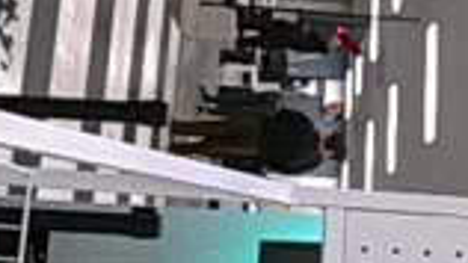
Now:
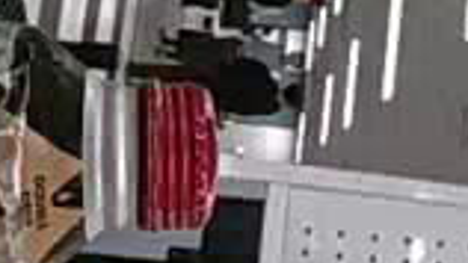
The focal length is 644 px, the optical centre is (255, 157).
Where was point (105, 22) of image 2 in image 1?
[148, 82]
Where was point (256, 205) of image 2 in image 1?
[310, 248]
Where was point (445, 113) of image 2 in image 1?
out of view
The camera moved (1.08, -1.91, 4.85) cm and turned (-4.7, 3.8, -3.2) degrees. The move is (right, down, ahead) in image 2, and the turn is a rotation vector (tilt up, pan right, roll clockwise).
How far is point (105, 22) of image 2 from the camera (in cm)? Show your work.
Same point in image 1: (148, 82)
Lens distortion: small
Corrected for the turn = (148, 82) rotated by (4.7, -3.8, 3.2) degrees = (108, 19)
Parallax in x = 108 - 105 = 3 px, too small to triangulate
Estimated depth ~ 532.6 cm
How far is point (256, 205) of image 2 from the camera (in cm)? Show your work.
Same point in image 1: (310, 248)
Lens distortion: small
Corrected for the turn = (310, 248) rotated by (4.7, -3.8, 3.2) degrees = (263, 196)
Parallax in y = 196 - 205 = -9 px, too small to triangulate
Estimated depth ~ 154.7 cm
